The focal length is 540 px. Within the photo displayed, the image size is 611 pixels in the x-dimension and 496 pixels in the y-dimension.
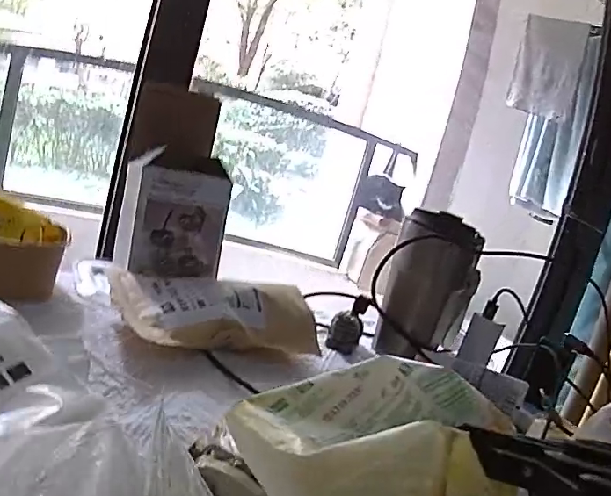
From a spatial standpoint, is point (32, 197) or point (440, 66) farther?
point (440, 66)

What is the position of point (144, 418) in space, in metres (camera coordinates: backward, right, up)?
(-0.315, -0.100, -0.106)

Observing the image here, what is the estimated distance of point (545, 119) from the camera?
69.94 inches

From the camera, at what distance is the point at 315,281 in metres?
2.337

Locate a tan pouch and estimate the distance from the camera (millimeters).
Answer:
(214,312), 441 millimeters

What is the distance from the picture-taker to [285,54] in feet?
7.656

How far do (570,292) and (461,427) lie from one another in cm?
94.8

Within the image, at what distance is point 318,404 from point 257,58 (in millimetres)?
2265

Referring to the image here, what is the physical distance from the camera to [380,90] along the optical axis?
2.524 metres

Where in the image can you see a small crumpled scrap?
[232,474]

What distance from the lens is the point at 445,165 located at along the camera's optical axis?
2.435m

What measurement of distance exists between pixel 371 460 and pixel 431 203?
93.33 inches

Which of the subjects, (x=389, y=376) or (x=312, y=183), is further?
(x=312, y=183)

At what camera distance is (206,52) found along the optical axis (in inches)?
86.64

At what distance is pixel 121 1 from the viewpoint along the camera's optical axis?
203.7 cm

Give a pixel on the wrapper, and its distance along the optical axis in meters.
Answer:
(373,470), 0.188 meters

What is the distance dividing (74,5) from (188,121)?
181.6 cm

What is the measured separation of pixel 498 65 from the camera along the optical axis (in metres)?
2.271

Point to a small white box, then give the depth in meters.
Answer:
[175, 215], 0.514 meters

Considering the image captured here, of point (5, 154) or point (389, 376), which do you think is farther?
point (5, 154)

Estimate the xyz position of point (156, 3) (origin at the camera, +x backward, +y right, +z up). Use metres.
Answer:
(-0.692, -0.177, 0.355)
